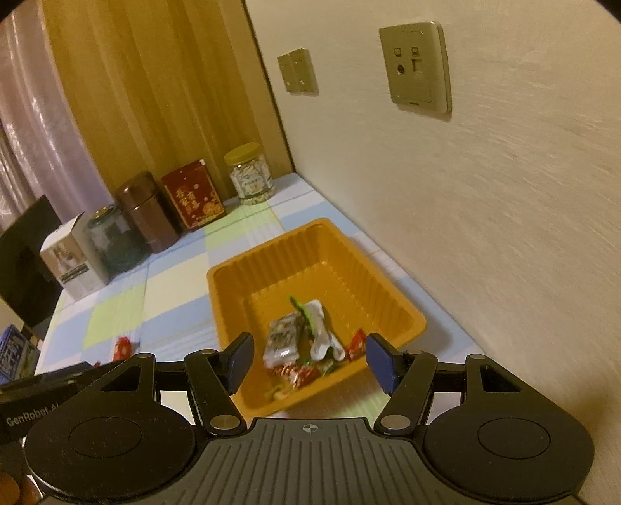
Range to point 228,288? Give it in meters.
~0.448 meters
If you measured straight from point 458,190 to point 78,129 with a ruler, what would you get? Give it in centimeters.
~81.8 centimeters
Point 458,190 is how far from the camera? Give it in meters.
~0.241 meters
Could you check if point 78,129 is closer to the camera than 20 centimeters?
no
